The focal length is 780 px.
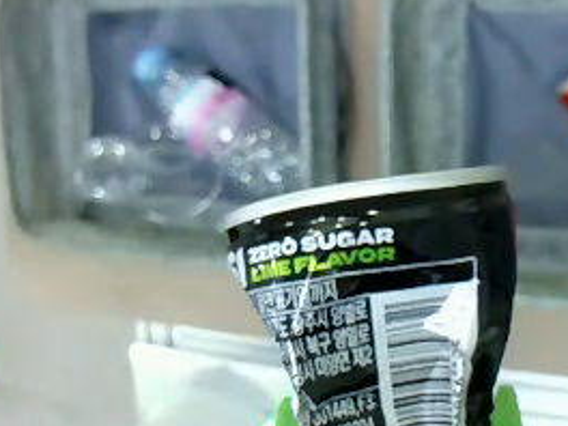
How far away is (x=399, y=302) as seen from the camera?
107 millimetres

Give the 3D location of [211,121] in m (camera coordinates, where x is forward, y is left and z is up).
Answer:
(0.600, 0.056, 0.070)

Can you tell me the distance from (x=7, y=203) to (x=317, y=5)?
325 mm

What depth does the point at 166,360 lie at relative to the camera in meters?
0.91

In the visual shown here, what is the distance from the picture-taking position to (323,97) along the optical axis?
548mm

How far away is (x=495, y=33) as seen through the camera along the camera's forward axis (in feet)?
1.75

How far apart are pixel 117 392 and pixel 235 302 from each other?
4.666ft

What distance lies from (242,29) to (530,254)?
0.936 ft

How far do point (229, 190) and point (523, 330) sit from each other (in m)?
0.26

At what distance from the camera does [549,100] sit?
0.53 m

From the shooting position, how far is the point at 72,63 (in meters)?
0.69

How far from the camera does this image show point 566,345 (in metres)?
0.57

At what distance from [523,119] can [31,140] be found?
1.367 feet

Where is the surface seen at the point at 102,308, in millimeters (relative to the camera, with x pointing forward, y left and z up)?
(754, 179, -92)

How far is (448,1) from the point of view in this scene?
533 millimetres

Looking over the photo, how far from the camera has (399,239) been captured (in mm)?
106

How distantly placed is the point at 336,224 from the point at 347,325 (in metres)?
0.01

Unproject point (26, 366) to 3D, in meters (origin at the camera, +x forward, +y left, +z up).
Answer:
(2.155, 0.745, -0.431)
